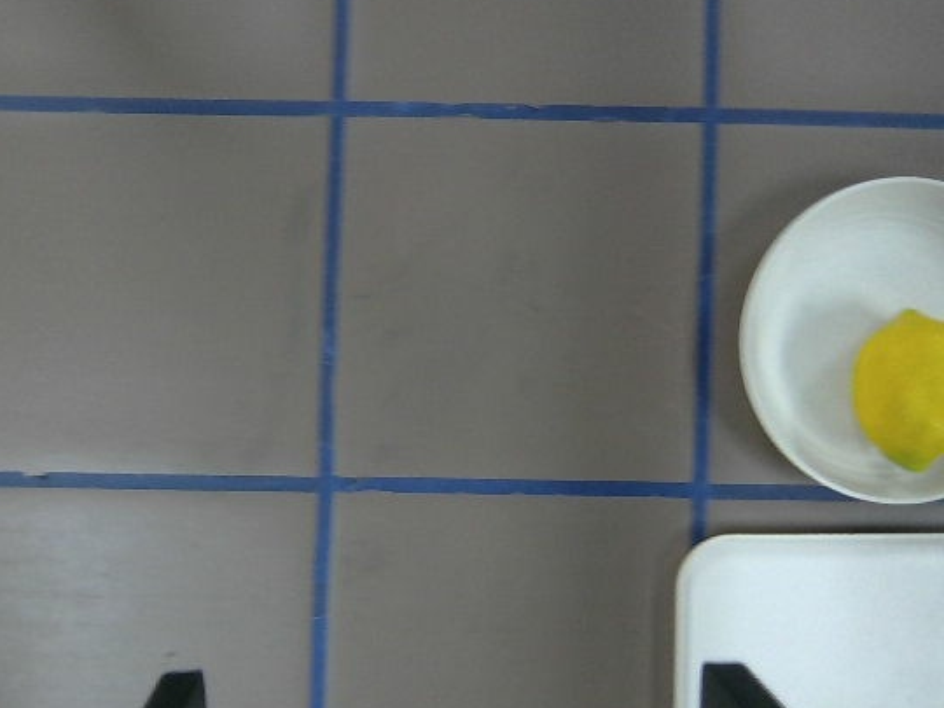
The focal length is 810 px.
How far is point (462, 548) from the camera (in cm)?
51.4
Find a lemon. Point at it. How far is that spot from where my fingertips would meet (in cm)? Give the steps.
Where the fingertips would meet: pixel (447, 686), depth ≈ 16.0 cm
Lemon: pixel (899, 367), depth ≈ 46.5 cm
Forward = object depth − fingertip depth = 46.5 − 16.0 = 30.5 cm
Right of the fingertips ≈ 28.1 cm
Down from the fingertips ≈ -7.2 cm
Straight-line distance = √(forward² + right² + down²) = √(30.5² + 28.1² + (-7.2)²) = 42.1 cm
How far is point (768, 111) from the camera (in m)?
0.514
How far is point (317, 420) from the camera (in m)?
0.514
